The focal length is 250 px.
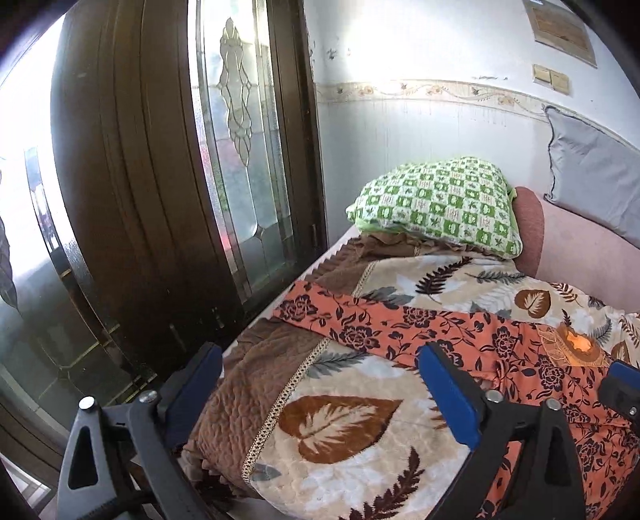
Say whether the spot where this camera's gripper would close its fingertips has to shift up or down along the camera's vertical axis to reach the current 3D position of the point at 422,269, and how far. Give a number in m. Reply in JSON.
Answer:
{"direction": "up", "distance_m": 0.049}

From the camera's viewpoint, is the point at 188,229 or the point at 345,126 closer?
the point at 188,229

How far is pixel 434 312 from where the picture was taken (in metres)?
0.450

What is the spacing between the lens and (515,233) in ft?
1.736

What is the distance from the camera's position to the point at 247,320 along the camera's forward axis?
945 mm

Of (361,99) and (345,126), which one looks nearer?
(361,99)

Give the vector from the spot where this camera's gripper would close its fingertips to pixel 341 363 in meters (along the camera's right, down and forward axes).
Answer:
(0.036, 0.104, 0.237)

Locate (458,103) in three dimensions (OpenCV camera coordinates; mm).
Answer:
(541, -663, 661)

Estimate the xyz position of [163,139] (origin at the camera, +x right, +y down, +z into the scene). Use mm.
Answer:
(-413, -358, 480)

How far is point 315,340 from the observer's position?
413 mm

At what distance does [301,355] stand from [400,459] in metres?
0.225

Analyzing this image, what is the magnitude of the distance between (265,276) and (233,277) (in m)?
0.172

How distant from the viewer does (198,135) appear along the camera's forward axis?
1.889 ft

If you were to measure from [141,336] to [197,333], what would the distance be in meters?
0.210

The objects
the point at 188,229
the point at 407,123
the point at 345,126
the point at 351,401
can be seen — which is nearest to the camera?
the point at 351,401

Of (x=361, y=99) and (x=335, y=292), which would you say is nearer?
(x=335, y=292)

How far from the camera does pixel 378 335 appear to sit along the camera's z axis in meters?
0.413

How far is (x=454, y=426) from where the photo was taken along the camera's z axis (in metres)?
0.067

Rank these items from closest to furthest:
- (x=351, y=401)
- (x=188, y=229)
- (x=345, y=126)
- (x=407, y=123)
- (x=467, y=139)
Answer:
(x=351, y=401), (x=188, y=229), (x=467, y=139), (x=407, y=123), (x=345, y=126)

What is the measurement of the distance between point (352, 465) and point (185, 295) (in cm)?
66.1

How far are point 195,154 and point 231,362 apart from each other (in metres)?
0.574

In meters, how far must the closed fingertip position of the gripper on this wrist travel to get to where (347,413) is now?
0.224

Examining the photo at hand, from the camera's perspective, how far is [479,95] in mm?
591

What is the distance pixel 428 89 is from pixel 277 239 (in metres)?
0.902

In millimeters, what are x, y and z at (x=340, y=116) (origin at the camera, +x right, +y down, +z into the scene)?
(99, -736, 965)

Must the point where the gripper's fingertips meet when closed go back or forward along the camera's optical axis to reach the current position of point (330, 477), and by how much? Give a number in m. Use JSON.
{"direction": "forward", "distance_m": 0.092}

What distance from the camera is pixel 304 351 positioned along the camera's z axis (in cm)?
39.0
